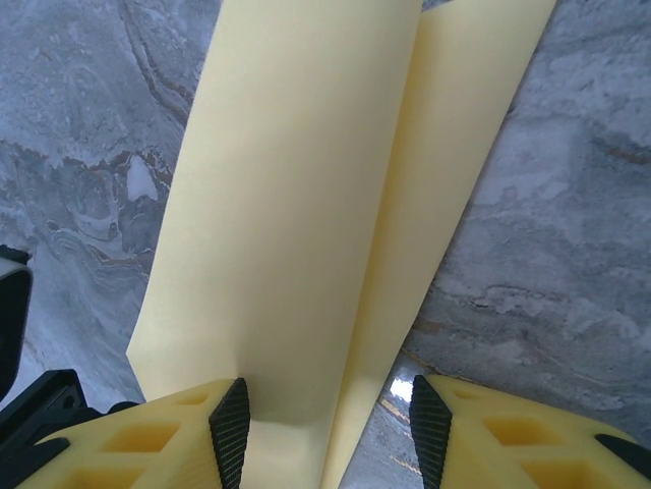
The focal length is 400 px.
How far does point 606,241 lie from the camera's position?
6.9 cm

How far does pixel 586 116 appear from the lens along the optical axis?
0.068 m

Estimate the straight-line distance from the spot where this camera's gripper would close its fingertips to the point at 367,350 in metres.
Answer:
0.014

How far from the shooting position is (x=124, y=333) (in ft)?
0.594

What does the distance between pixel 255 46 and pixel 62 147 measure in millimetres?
141

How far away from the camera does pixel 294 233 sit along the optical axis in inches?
3.92

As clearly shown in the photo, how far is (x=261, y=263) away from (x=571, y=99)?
0.077 metres

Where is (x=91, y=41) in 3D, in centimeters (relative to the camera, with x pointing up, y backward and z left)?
(8.3, -16.0, 9.6)

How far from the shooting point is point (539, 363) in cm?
7.8

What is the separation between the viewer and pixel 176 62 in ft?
0.427

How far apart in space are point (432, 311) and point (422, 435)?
27mm

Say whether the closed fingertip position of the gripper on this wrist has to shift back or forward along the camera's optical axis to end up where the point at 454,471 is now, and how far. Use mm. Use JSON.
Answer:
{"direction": "back", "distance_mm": 26}

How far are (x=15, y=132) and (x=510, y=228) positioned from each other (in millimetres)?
265

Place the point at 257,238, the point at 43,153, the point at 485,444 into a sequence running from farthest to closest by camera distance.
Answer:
1. the point at 43,153
2. the point at 257,238
3. the point at 485,444

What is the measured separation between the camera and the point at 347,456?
0.363 feet

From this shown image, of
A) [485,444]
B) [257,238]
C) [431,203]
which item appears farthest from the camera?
[257,238]

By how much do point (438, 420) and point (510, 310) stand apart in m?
0.026

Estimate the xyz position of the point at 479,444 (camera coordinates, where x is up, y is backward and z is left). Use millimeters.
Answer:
(-31, -61, -24)

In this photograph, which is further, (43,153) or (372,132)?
(43,153)

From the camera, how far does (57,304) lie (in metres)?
0.225

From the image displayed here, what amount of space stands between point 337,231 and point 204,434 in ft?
0.164

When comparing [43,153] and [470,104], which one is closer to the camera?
[470,104]

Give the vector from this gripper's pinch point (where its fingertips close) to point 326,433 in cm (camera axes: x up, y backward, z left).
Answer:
(-1.7, -1.7, 0.1)

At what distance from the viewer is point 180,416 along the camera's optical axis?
72mm

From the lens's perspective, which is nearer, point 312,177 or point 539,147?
point 539,147

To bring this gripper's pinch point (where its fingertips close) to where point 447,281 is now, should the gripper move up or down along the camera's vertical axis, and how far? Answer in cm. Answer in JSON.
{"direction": "up", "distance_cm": 2.7}

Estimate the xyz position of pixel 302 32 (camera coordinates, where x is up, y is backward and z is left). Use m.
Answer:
(0.050, -0.093, 0.006)
